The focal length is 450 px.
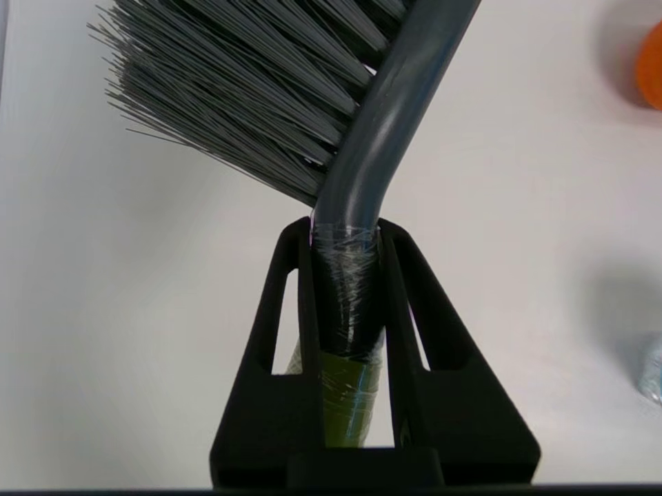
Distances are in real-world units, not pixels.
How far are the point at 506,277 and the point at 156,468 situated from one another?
1.043ft

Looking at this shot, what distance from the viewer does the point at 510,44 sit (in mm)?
346

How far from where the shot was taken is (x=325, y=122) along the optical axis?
116 mm

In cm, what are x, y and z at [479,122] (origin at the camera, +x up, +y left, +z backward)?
(9.6, -11.3, -34.6)

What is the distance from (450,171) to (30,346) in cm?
36.7

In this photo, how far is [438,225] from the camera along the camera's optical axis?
0.35 meters

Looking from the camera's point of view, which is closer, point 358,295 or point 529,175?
point 358,295

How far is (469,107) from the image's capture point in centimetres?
34.7

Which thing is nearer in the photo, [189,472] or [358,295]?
[358,295]

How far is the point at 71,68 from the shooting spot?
351mm

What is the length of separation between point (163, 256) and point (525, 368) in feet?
0.97

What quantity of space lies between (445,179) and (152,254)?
0.24m

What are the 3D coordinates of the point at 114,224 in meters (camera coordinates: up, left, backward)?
(0.019, 0.175, -0.351)

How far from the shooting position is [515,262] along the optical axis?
346 mm

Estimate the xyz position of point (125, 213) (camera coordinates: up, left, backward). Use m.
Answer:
(0.027, 0.165, -0.351)

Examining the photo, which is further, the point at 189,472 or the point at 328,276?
the point at 189,472

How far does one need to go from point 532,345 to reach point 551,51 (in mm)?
226

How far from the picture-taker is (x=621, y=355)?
0.34 metres

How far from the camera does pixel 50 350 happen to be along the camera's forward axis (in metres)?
0.35

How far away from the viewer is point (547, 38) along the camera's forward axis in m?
0.34

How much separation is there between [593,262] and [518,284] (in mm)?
58
